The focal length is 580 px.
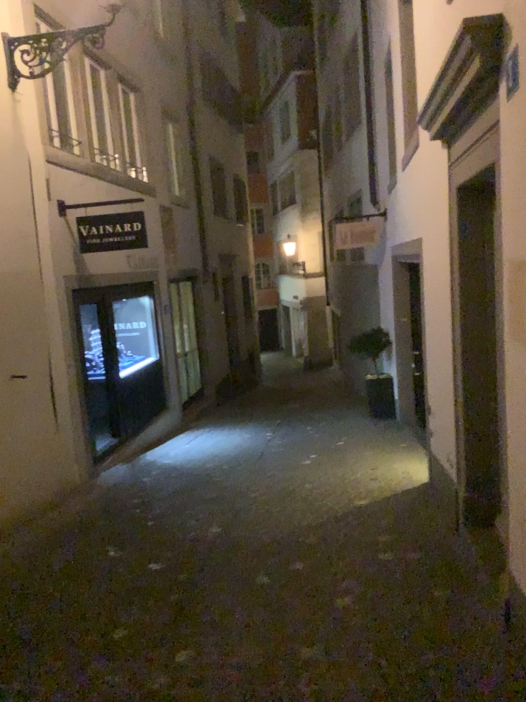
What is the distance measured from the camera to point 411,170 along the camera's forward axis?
4504mm

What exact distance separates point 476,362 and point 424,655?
6.26ft

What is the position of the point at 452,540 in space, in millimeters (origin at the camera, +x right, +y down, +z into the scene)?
(1299, 1343, 3934)

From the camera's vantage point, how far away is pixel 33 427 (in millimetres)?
4801

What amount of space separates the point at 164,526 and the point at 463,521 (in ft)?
7.42

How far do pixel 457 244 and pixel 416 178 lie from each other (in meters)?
0.83

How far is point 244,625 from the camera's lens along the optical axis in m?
3.04

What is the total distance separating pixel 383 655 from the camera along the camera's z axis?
266cm

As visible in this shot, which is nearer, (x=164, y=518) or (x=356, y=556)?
(x=356, y=556)

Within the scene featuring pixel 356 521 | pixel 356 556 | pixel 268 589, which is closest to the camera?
pixel 268 589

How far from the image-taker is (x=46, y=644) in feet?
9.57

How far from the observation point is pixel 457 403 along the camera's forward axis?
4035 millimetres

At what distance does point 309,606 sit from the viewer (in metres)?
3.19

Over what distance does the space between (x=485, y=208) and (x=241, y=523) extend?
2.96 m

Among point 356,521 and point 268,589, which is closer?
point 268,589

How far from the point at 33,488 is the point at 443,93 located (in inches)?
163

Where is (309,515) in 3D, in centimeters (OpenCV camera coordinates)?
(39, 141, 473)

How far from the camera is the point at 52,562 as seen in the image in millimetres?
3881

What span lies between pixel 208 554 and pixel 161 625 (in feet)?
3.17

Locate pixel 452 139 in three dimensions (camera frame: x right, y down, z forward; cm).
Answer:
(104, -111, 316)

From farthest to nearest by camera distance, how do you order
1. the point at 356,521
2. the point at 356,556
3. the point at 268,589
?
the point at 356,521 → the point at 356,556 → the point at 268,589

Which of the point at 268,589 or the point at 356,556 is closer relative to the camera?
the point at 268,589

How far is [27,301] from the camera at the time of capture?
478 cm
